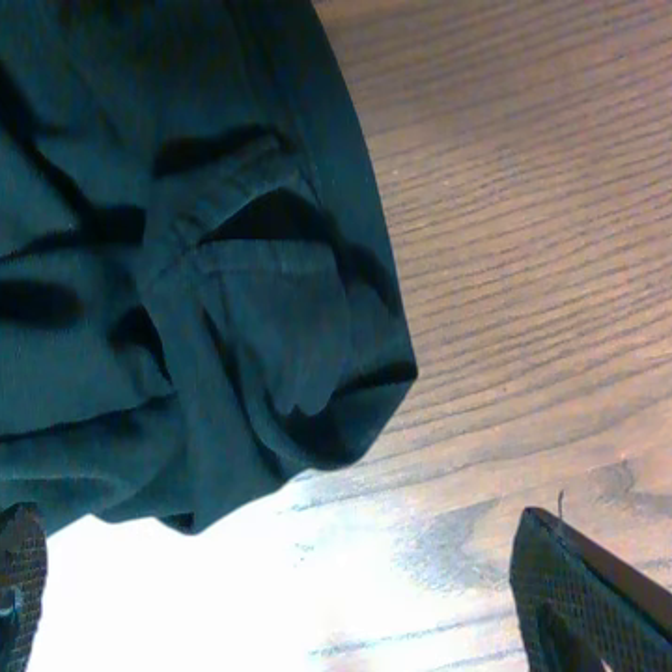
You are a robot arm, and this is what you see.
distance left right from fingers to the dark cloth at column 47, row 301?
I'd say 6.4cm to the left.
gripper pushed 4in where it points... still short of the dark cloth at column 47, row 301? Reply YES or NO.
NO
